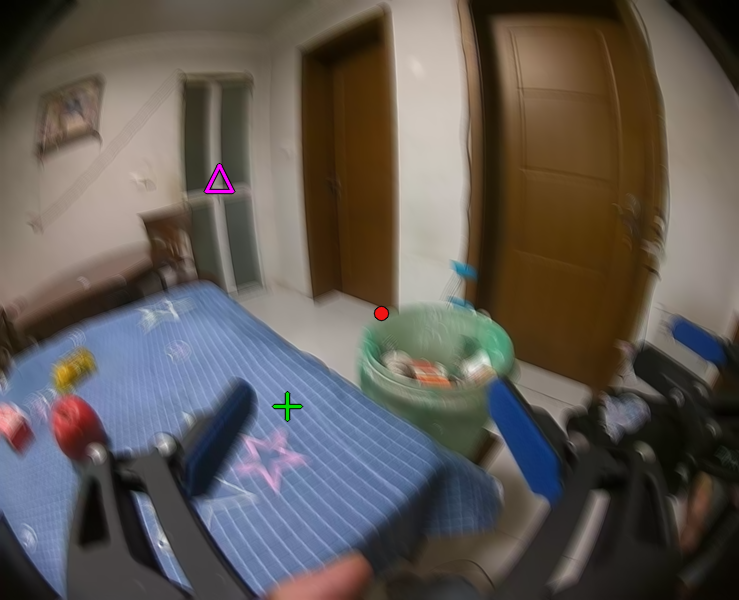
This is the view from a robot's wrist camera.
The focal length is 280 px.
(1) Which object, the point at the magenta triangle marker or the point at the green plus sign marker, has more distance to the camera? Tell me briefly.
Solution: The more distant is the point at the magenta triangle marker.
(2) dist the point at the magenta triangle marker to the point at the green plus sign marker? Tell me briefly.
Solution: Straight line: 251 centimeters.
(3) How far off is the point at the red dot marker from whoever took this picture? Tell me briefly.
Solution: Estimated at 221 centimeters.
